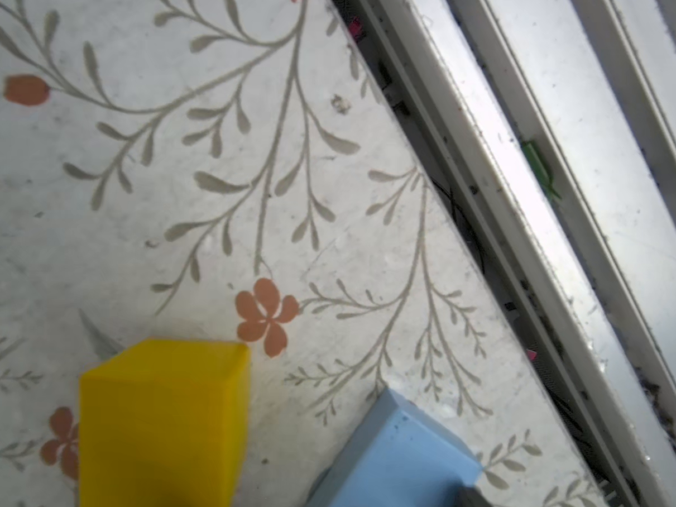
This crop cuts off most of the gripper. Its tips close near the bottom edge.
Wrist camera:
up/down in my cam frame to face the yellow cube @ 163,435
up

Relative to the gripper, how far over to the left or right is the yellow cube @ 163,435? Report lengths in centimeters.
3.3cm left

